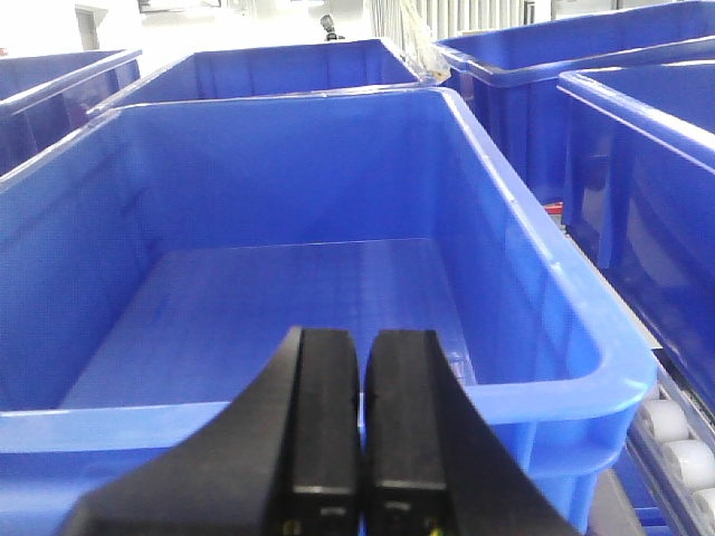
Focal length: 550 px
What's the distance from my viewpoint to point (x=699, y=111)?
Roughly 22.4 inches from the viewpoint.
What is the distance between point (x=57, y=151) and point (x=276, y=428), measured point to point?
My estimate is 15.6 inches.
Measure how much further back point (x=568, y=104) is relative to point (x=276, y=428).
Roughly 20.6 inches.
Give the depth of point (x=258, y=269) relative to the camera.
Estimated at 21.5 inches.
